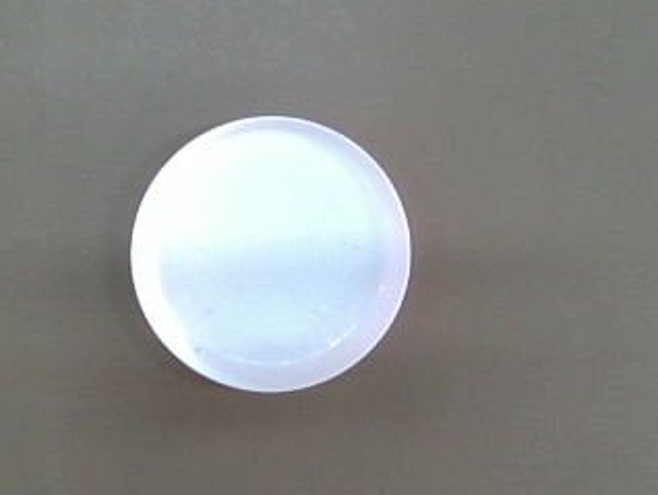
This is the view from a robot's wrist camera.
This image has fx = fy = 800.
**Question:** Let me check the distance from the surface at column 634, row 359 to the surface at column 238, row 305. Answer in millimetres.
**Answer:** 278 mm

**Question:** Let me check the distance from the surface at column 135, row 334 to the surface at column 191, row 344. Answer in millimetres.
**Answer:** 40 mm

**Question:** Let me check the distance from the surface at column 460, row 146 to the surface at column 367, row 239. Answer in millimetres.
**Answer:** 88 mm

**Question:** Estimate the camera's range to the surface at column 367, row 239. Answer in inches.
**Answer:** 21.4 in

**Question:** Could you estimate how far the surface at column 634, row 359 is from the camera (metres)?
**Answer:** 0.584 m

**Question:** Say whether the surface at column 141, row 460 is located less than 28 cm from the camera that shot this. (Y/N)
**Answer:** N

